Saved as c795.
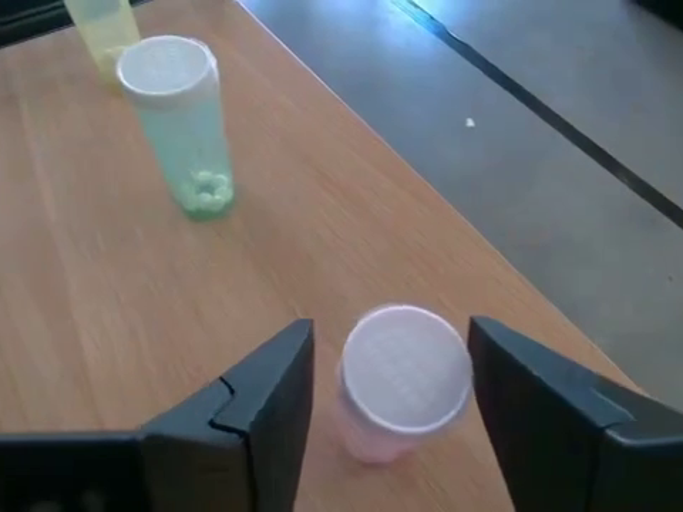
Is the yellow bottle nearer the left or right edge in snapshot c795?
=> left
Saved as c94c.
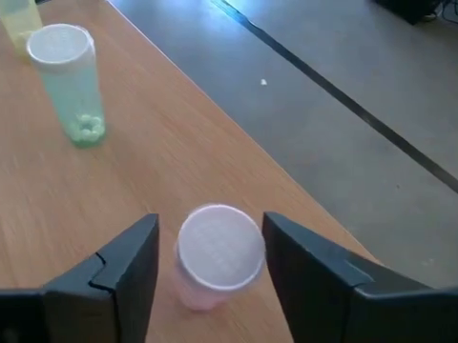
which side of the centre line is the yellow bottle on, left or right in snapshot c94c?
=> left
